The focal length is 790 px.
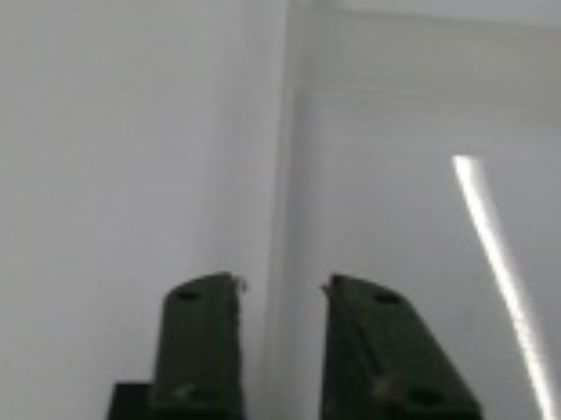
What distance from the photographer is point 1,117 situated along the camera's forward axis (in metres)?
0.142

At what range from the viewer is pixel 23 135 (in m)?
0.141

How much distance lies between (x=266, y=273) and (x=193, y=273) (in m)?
0.012

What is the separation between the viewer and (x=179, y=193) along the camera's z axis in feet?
0.453

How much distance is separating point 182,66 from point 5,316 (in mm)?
58

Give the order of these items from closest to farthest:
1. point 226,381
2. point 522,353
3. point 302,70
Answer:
point 226,381 → point 522,353 → point 302,70

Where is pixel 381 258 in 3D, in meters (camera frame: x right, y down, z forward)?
(0.017, 0.009, 0.136)

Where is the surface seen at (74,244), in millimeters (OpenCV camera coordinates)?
(-35, 6, 132)

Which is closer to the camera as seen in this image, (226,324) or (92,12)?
(226,324)

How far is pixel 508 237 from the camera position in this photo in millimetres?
140

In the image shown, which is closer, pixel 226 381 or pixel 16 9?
pixel 226 381

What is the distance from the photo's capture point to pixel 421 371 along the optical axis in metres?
0.079

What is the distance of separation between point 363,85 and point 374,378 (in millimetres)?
84

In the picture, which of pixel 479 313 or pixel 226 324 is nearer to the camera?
pixel 226 324

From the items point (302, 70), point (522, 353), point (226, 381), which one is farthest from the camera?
point (302, 70)

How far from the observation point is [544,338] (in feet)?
0.431

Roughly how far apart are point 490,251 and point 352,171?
27mm

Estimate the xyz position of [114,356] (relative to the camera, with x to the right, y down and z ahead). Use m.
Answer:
(-0.027, 0.024, 0.123)

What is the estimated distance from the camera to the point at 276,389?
123mm

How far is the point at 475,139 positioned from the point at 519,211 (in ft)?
0.052

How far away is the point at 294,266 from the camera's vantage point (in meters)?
0.133

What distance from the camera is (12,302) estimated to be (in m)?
0.126

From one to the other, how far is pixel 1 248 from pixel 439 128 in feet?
0.266
